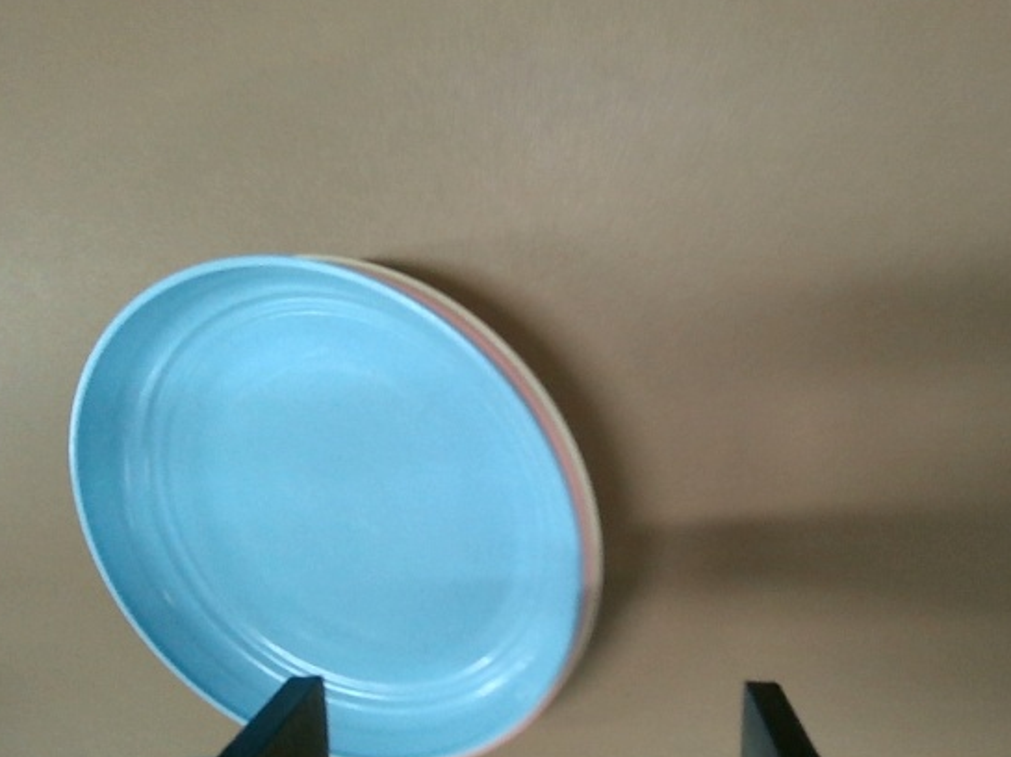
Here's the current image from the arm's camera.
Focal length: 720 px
I need the width of the blue plate.
=> 20.7cm.
What is the depth value of the blue plate?
=> 28.0cm.
